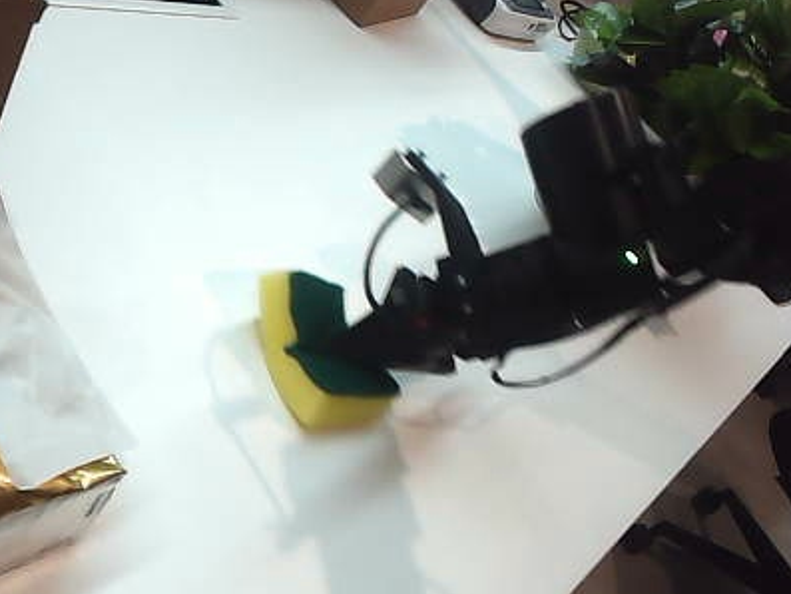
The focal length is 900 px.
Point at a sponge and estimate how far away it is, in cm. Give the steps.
Location: (331, 393)
Opposite edges: (270, 274), (359, 425)
Apparent size = sqrt((359 - 270)^2 + (425 - 274)^2) = 175 px
Physical size: about 10.9 cm
Depth = focal length * physical size / apparent size = 900 * 10.9 / 175 = 56.1 cm
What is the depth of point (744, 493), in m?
2.670
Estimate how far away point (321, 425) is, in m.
0.539
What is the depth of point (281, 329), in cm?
54.8
